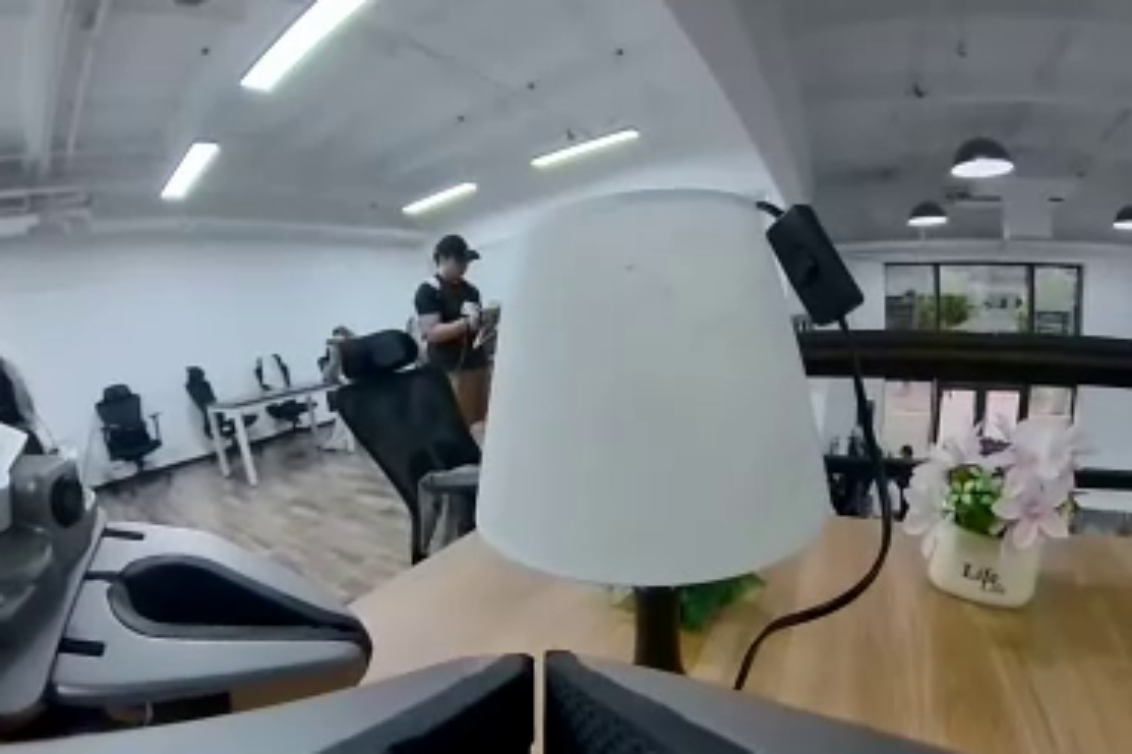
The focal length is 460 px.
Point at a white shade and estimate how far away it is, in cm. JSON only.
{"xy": [654, 441], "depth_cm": 19.8}
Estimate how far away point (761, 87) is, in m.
1.89
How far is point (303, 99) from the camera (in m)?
3.87
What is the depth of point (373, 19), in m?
2.93
